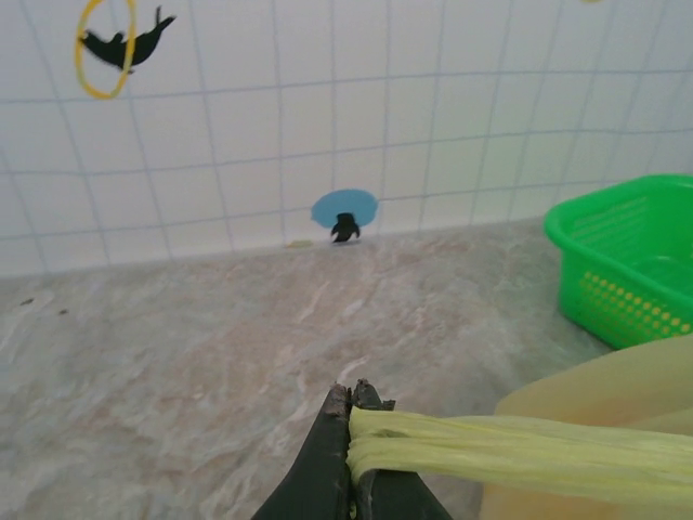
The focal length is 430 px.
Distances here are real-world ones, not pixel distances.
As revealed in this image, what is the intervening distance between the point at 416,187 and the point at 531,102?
0.181 meters

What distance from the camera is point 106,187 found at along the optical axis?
49.2 cm

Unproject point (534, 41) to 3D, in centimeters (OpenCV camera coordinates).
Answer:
(22.6, -26.4, 50.3)

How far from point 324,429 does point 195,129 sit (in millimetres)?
473

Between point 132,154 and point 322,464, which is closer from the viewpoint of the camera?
point 322,464

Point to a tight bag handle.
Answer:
(519,450)

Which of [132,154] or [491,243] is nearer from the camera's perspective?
[132,154]

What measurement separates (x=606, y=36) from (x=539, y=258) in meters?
0.286

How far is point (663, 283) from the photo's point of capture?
466 mm

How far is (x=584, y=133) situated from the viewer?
583 millimetres

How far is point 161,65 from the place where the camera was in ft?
1.437

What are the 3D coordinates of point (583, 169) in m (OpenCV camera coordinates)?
(0.347, -0.135, 0.614)

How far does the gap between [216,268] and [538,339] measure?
0.361 metres

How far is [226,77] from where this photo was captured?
457 millimetres

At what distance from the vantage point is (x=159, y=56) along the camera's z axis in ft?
1.422

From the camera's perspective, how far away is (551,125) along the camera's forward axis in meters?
0.567

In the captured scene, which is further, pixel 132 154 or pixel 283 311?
pixel 132 154

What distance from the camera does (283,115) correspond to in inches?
19.31
